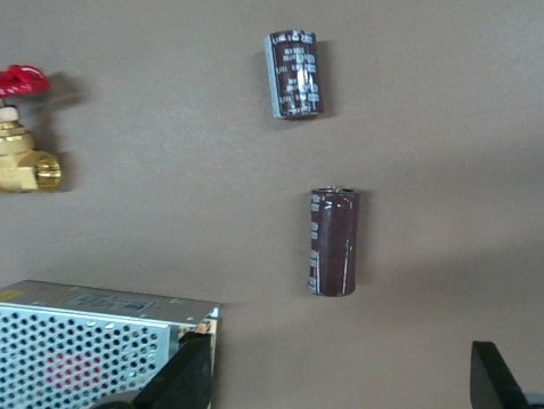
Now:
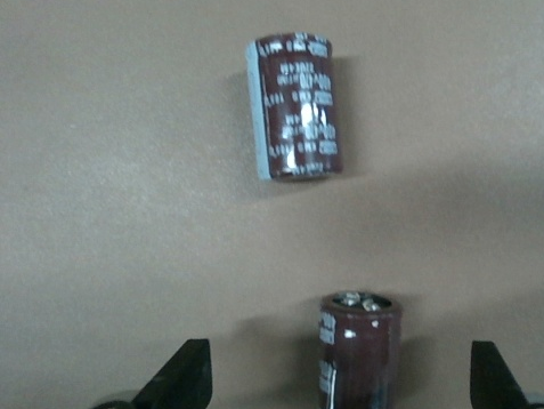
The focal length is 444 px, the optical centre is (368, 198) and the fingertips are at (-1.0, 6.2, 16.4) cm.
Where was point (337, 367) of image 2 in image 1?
[321, 225]
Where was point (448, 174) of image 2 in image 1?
[391, 115]
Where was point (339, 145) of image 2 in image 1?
[320, 96]
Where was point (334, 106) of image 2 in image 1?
[317, 73]
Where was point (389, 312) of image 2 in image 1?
[351, 194]
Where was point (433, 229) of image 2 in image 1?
[382, 149]
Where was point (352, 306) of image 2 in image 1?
[330, 191]
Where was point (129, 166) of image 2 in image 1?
[194, 111]
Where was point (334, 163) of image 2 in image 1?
[318, 107]
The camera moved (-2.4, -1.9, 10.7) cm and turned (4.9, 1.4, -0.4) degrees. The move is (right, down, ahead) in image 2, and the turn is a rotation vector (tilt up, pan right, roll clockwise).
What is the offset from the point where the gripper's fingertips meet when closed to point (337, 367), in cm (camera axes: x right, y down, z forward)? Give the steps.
In image 1: (321, 225)
Lens distortion: small
With the camera's turn undone = (321, 225) rotated by (-4.9, -1.4, 0.4) degrees = (309, 263)
Disparity in y = 263 - 367 = -104 px
Pixels from centre = 263 - 198 = 65 px
Depth = (focal length × move down - pixels from centre × move ahead) / disparity = (444 × (-1.9) - 65 × 10.7) / (-104) = (-843.6 - 695.5) / (-104) = -1539.1 / (-104) = 14.8 cm
Right of the camera = (x - centre x) × depth / focal length = (337 - 368) × 14.8 / 444 = -1.0 cm
Down from the camera = (y - centre y) × depth / focal length = (367 - 198) × 14.8 / 444 = 5.6 cm
From the fingertips = (right, down, depth) - fingertips = (-1.0, 5.6, 14.8) - (-1.0, 6.2, 16.4) = (0.0, -0.6, -1.6) cm
Between the fingers? yes
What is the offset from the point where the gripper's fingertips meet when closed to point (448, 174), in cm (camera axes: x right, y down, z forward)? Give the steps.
In image 1: (391, 115)
Lens distortion: small
With the camera's turn undone = (391, 115) rotated by (-4.9, -1.4, 0.4) degrees = (380, 154)
Disparity in x = 380 - 448 = -68 px
Pixels from centre = 380 - 368 = 12 px
Depth = (focal length × move right - pixels from centre × move ahead) / disparity = (444 × (-2.4) - 12 × 10.7) / (-68) = (-1065.6 - 128.4) / (-68) = -1194 / (-68) = 17.6 cm
Right of the camera = (x - centre x) × depth / focal length = (448 - 368) × 17.6 / 444 = 3.2 cm
Down from the camera = (y - centre y) × depth / focal length = (174 - 198) × 17.6 / 444 = -1.0 cm
From the fingertips = (right, down, depth) - fingertips = (3.2, -1.0, 17.6) - (-1.0, 6.2, 16.4) = (4.2, -7.2, 1.2) cm
Between the fingers? no
